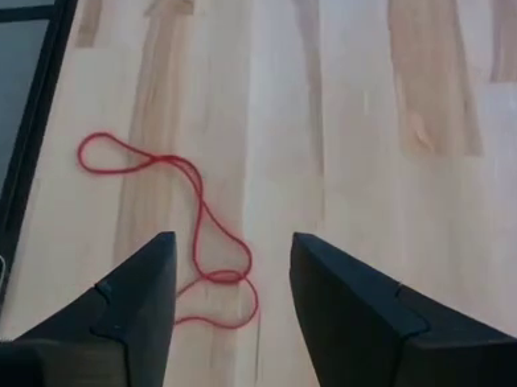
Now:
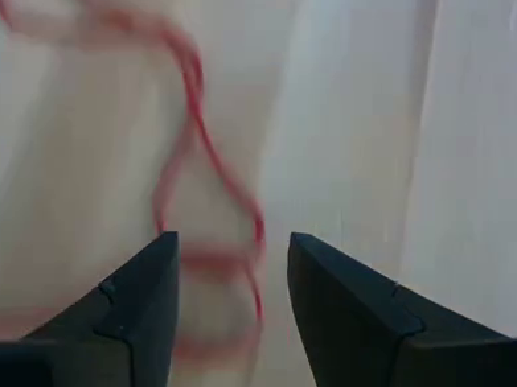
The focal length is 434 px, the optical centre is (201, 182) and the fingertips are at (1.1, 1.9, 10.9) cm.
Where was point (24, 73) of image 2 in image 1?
[106, 199]
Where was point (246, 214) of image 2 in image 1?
[242, 251]
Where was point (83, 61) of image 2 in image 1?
[136, 184]
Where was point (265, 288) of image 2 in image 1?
[258, 289]
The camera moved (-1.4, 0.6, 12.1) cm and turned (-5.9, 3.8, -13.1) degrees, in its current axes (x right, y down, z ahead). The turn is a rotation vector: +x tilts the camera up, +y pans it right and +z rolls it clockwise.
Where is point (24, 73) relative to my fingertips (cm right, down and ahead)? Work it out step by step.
Match in image 1: (106, 199)
Lens distortion: small
Corrected for the turn = (106, 199) rotated by (5.9, -3.8, 13.1) degrees = (79, 129)
Shift in y = 129 - 73 = 56 px
Pixels from centre = 129 - 182 = -53 px
Depth = (focal length · move down - pixels from centre · move ahead) / shift = (434 · 0.6 - (-53) · 12.1) / 56 = (260.4 - (-641.3)) / 56 = 901.7 / 56 = 16.1 cm
Right of the camera = (x - centre x) · depth / focal length = (24 - 201) · 16.1 / 434 = -6.6 cm
Down from the camera = (y - centre y) · depth / focal length = (73 - 182) · 16.1 / 434 = -4.0 cm
From the fingertips = (right, down, depth) - fingertips = (-6.6, -4.0, 16.1) - (1.1, 1.9, 10.9) = (-7.7, -5.9, 5.2) cm
Between the fingers? no
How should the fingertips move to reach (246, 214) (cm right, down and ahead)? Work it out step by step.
Match in image 1: (242, 251)
Lens distortion: small
Corrected for the turn = (242, 251) rotated by (5.9, -3.8, 13.1) degrees = (202, 210)
Shift in x = 202 - 246 = -44 px
Pixels from centre = 202 - 201 = 1 px
Depth = (focal length · move right - pixels from centre · move ahead) / shift = (434 · (-1.4) - 1 · 12.1) / (-44) = (-607.6 - 12.1) / (-44) = -619.7 / (-44) = 14.1 cm
Right of the camera = (x - centre x) · depth / focal length = (246 - 201) · 14.1 / 434 = 1.5 cm
Down from the camera = (y - centre y) · depth / focal length = (214 - 182) · 14.1 / 434 = 1.0 cm
From the fingertips = (right, down, depth) - fingertips = (1.5, 1.0, 14.1) - (1.1, 1.9, 10.9) = (0.4, -0.9, 3.2) cm
Between the fingers? no
